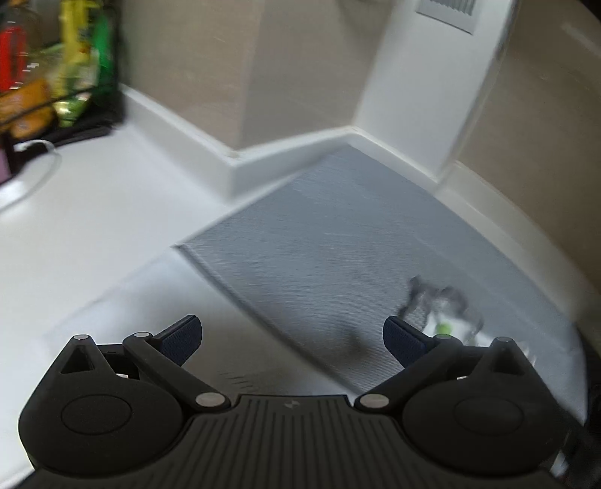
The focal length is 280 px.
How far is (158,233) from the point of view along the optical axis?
0.243m

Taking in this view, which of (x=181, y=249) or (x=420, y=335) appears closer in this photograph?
(x=420, y=335)

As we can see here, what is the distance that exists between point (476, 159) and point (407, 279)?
0.322m

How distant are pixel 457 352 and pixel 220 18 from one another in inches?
11.61

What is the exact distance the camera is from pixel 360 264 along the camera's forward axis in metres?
0.261

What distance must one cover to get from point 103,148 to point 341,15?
0.369m

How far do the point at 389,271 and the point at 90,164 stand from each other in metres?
0.405

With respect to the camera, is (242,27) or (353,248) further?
(353,248)

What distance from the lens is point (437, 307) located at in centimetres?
24.9

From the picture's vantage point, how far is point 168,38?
0.233 meters

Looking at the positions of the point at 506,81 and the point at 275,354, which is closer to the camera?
the point at 275,354

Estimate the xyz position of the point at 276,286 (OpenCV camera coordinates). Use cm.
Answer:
(-1.5, 2.8, 22.4)

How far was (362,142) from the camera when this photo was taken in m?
0.386

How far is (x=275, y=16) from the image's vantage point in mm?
173

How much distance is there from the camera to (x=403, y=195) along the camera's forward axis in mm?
340

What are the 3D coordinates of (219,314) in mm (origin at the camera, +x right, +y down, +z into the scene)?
(-55, 46, 194)

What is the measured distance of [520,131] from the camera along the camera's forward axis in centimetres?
32.4
